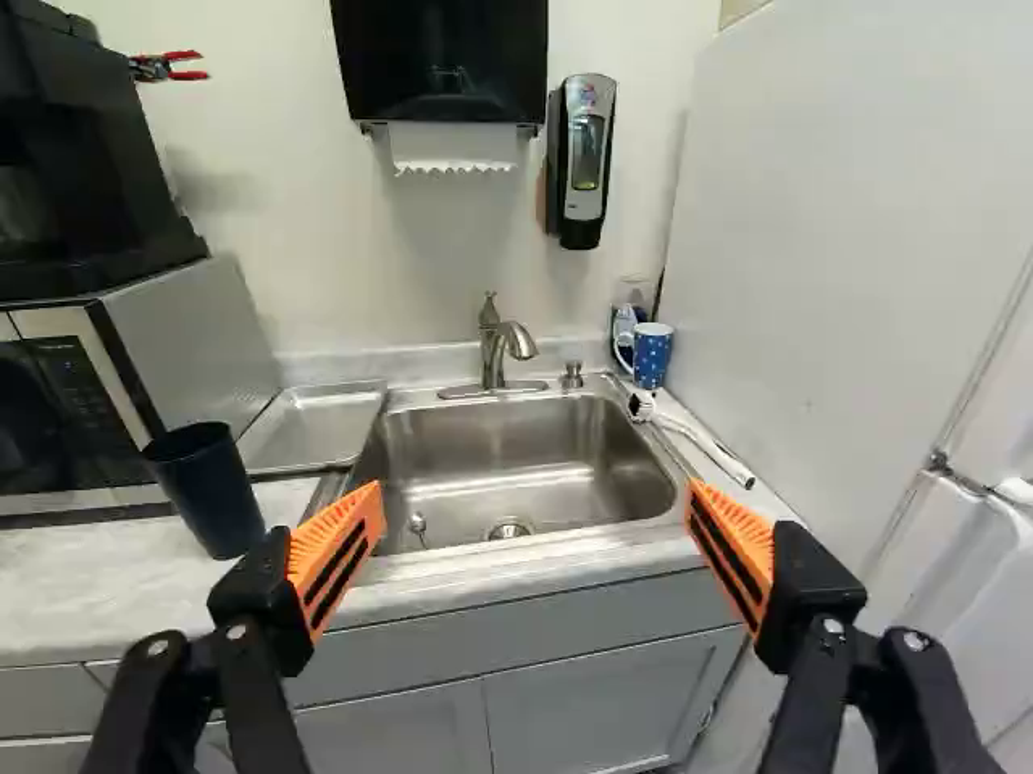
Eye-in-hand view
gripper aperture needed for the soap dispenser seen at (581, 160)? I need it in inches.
4.7 inches or so.
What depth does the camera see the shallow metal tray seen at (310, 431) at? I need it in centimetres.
Around 72.0 centimetres.
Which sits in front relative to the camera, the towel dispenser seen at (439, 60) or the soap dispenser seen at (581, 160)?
The towel dispenser is closest.
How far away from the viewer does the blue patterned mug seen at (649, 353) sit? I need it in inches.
31.4 inches.
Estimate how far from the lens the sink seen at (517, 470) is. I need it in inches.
34.2 inches.
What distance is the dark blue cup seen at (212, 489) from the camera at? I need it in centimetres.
Depth: 42.3 centimetres.
